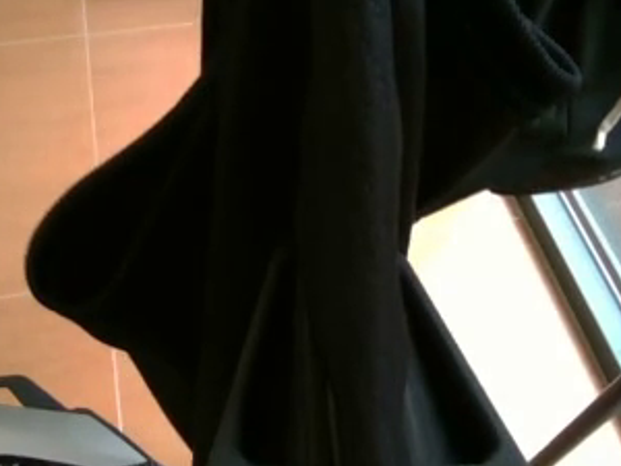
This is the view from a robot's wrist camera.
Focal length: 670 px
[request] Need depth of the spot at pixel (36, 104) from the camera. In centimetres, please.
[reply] Looks like 162.2 centimetres.
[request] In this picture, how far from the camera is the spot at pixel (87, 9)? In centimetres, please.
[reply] Approximately 184.4 centimetres.
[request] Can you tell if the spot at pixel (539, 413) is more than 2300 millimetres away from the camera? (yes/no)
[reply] No.
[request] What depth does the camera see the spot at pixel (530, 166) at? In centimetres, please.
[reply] Depth: 67.4 centimetres.
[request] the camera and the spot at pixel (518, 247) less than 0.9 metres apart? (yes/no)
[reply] No.
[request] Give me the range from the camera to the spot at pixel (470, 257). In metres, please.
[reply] It's about 1.481 metres away.
